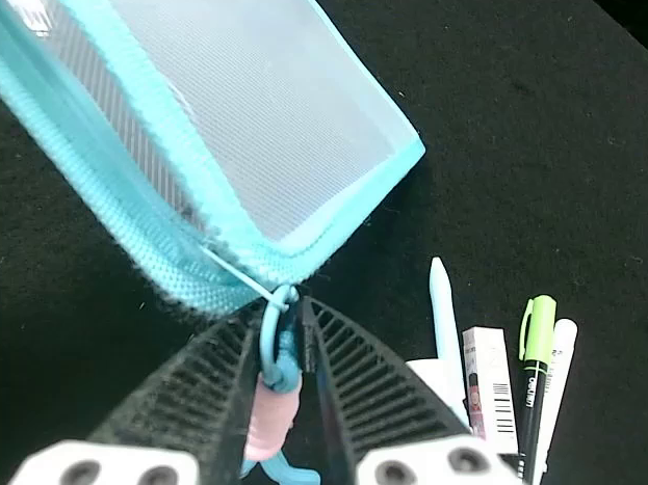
Prompt: I'd like the distance from the camera to point <496, 377>. In inches, please. Number only.
Response: 9.7

Prompt: depth of point <356, 341>
In inches, please. Number only.
Response: 4.3

Prompt: i need the depth for point <564, 272>
In inches, please. Number only.
Response: 11.1

Prompt: Is it point <576, 143> or point <353, 412> that's closer to the camera?
Response: point <353, 412>

Prompt: Answer this for the image: point <148, 223> closer to the camera than point <372, 22>?
Response: yes

Prompt: how far apart point <564, 272> and point <372, 22>
In inches, please. Number only.
Response: 7.9

